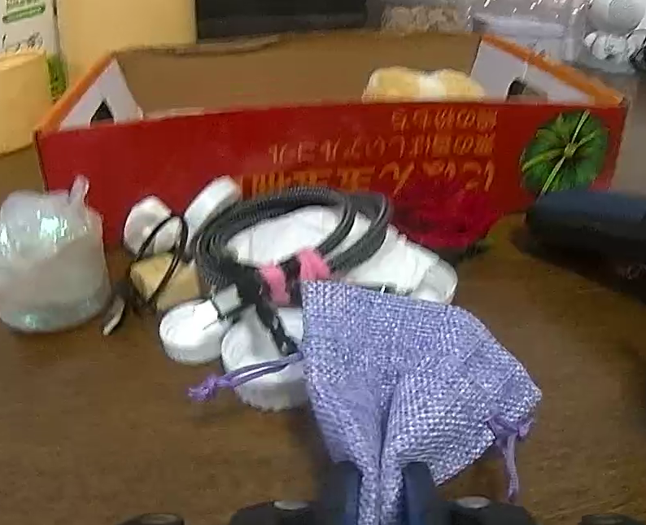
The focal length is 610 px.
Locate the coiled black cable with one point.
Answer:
[298, 232]

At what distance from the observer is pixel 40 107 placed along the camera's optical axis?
19.51 inches

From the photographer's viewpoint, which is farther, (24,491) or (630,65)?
(630,65)

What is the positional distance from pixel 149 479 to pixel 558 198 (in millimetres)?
232

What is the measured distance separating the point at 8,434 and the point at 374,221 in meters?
0.177

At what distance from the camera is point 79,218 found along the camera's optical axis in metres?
0.242

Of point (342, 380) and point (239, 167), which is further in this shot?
point (239, 167)

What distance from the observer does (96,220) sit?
258mm

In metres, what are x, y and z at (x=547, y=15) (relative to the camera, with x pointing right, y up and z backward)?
(0.293, 0.343, -0.736)

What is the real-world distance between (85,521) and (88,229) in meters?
0.123

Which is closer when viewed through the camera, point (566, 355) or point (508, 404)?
point (508, 404)

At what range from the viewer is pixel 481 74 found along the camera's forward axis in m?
0.511

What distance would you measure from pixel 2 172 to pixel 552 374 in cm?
43.3

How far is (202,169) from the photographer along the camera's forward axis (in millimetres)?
302

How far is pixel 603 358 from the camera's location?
233 mm

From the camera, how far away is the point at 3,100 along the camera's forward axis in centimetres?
46.3

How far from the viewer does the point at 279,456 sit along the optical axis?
195 millimetres

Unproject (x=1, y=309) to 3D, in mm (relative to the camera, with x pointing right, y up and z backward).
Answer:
(-143, -17, -241)
